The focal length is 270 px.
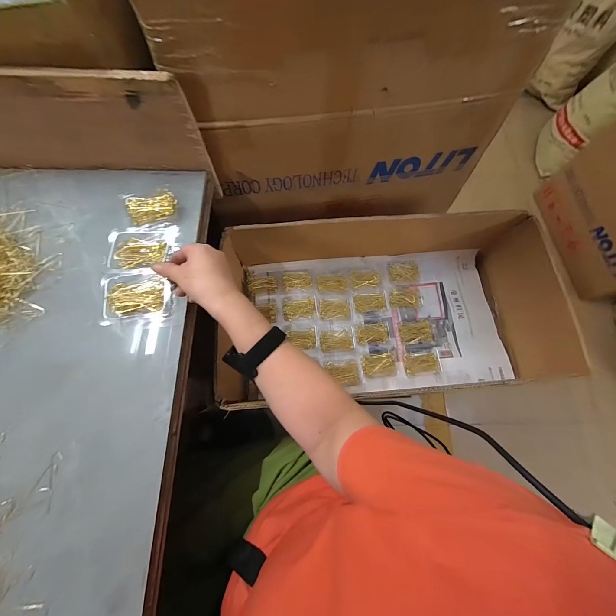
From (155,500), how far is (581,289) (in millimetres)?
2019

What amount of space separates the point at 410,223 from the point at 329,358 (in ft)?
1.107

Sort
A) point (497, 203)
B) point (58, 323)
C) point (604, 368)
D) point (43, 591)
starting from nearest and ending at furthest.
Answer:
point (43, 591) → point (58, 323) → point (604, 368) → point (497, 203)

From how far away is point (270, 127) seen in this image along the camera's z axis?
1.493ft

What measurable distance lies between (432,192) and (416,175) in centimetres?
7.5

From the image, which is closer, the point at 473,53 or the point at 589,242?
the point at 473,53

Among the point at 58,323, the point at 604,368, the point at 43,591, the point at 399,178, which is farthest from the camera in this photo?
the point at 604,368

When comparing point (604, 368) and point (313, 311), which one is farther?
point (604, 368)

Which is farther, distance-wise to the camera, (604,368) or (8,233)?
(604,368)

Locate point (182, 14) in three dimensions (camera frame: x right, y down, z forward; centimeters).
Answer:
(-15.2, -35.5, 32.6)

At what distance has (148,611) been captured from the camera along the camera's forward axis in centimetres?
28.3

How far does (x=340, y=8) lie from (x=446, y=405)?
119.9 centimetres

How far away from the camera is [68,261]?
40.4 centimetres

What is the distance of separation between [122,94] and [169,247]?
0.195 metres

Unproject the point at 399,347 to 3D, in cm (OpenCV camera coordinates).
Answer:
(21.2, 9.2, 62.5)

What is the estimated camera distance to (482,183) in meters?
1.606

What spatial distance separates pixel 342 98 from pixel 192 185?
10.90 inches

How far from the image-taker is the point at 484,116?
506mm

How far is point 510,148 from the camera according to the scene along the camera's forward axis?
5.093 ft

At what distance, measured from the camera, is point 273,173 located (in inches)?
21.11

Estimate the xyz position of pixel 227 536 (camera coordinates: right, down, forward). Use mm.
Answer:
(-129, 367, 434)

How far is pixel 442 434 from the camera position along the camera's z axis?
3.480ft

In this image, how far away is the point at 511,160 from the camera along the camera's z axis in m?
1.551
